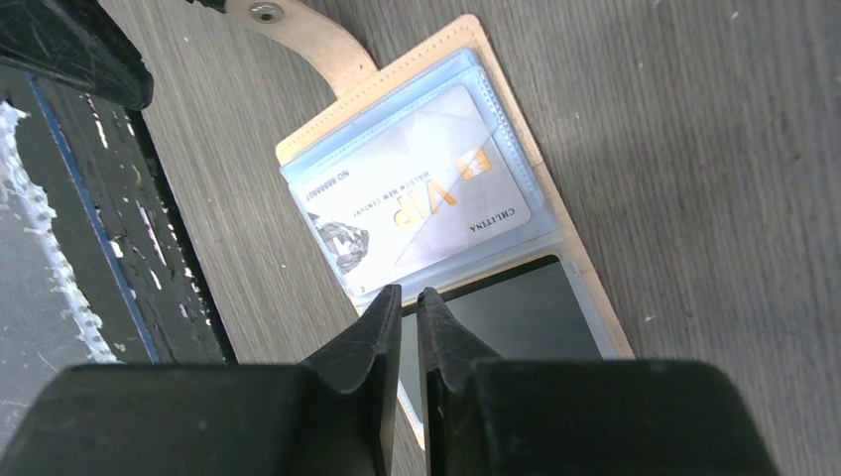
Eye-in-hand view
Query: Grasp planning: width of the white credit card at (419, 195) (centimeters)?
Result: 5.4 cm
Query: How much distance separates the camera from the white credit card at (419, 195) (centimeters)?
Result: 16.5 cm
